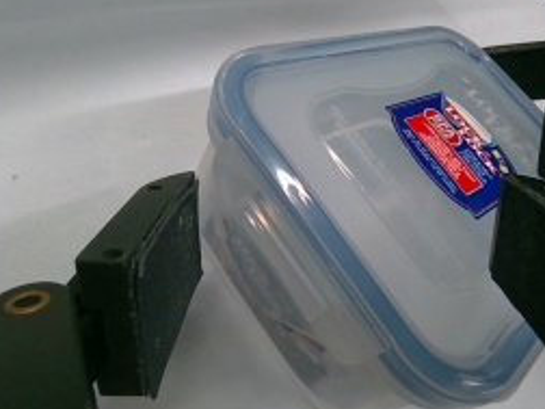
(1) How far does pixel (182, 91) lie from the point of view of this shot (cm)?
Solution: approximately 16.9 centimeters
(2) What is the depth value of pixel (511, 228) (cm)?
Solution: approximately 8.4 centimeters
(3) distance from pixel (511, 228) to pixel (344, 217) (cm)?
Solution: approximately 3.2 centimeters
